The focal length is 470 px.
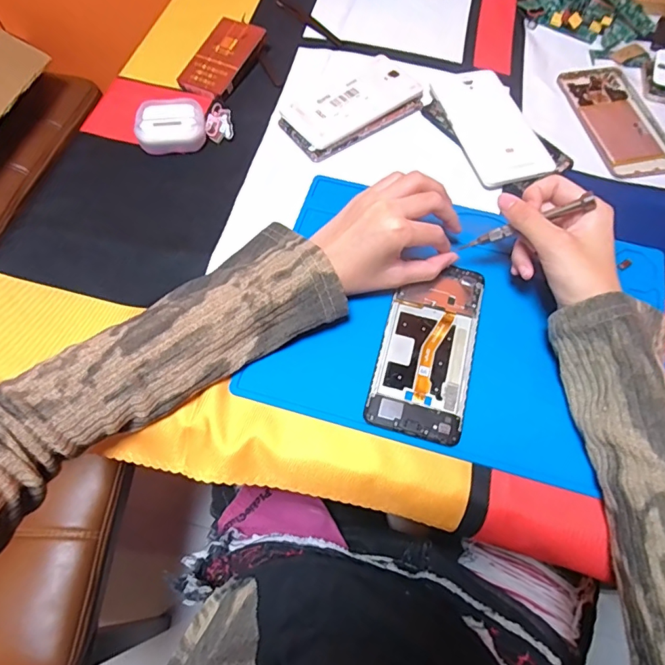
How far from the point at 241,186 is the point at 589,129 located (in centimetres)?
36.0

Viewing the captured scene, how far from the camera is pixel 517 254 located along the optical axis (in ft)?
1.18

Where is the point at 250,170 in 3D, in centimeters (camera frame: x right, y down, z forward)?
(-8.0, -15.8, 45.4)

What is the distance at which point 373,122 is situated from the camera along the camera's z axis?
1.566 ft

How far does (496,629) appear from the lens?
413mm

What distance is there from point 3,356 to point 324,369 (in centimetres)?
27.0

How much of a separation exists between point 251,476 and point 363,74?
0.42 m

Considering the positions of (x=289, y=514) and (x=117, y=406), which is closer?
(x=117, y=406)

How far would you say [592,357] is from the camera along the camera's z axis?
0.32 m

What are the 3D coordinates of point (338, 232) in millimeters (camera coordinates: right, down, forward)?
(4, -77, 360)

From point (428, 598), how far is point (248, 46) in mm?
566

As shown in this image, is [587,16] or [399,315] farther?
[587,16]

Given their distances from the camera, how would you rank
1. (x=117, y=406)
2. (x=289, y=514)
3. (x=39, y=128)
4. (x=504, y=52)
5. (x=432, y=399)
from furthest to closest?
(x=39, y=128), (x=504, y=52), (x=289, y=514), (x=432, y=399), (x=117, y=406)

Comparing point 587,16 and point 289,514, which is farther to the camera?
point 587,16

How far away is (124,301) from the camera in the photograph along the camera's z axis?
0.40 metres

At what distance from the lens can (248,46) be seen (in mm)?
509

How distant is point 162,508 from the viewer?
973 mm

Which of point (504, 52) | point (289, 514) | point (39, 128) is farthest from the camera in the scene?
point (39, 128)

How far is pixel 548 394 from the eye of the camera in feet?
1.17

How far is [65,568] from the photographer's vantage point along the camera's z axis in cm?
57.8

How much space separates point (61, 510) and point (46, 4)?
3.574ft

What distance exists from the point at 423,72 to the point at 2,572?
0.77 metres

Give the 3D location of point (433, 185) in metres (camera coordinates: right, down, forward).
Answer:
(0.078, -0.113, 0.357)
